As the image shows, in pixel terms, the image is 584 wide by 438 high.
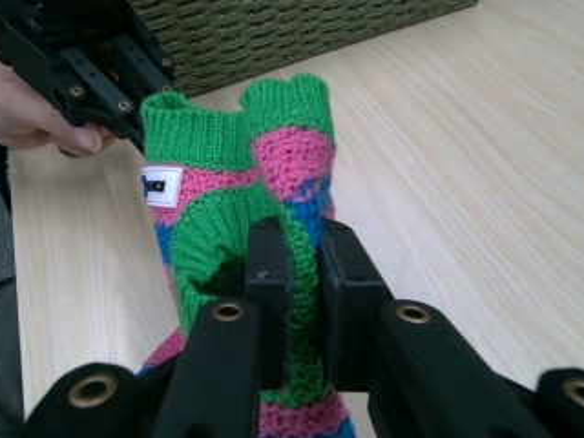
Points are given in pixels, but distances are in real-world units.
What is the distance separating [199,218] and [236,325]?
6.1cm

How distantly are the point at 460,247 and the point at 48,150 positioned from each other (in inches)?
13.60

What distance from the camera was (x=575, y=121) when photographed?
0.320 meters

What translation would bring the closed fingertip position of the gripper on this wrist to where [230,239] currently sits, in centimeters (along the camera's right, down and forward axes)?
(-1.7, -0.2, 0.6)

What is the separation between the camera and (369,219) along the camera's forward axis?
284 mm

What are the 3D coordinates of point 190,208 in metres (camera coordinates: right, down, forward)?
(-0.032, -0.003, 0.123)

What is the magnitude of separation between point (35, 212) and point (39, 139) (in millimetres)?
75

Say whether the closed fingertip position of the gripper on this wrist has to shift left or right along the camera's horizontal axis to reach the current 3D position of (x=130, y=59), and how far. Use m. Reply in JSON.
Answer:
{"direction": "left", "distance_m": 0.087}

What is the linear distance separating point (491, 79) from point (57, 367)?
398 mm

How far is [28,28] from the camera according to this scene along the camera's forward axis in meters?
0.190

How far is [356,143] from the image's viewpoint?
12.70 inches

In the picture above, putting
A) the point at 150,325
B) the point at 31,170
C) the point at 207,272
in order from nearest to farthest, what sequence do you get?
the point at 207,272 < the point at 150,325 < the point at 31,170

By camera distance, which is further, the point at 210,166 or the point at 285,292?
the point at 210,166

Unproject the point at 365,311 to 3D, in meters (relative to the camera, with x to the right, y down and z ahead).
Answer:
(0.014, 0.018, 0.078)

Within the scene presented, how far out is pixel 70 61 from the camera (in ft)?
0.636

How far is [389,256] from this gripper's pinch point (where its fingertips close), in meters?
0.169

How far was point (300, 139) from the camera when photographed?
0.339ft

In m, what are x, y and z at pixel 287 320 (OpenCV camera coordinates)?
(-0.001, 0.020, 0.077)

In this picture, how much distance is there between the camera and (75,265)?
0.274m

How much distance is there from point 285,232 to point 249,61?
30.5 cm

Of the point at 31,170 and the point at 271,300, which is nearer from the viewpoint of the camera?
the point at 271,300

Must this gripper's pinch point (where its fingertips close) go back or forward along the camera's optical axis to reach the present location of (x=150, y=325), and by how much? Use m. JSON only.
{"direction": "forward", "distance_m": 0.136}

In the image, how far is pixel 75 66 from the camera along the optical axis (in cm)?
19.3

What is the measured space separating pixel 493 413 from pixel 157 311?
0.235m

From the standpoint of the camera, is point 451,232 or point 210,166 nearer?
point 210,166

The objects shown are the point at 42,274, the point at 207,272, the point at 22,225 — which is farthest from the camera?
the point at 22,225

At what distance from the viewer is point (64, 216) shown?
297 mm
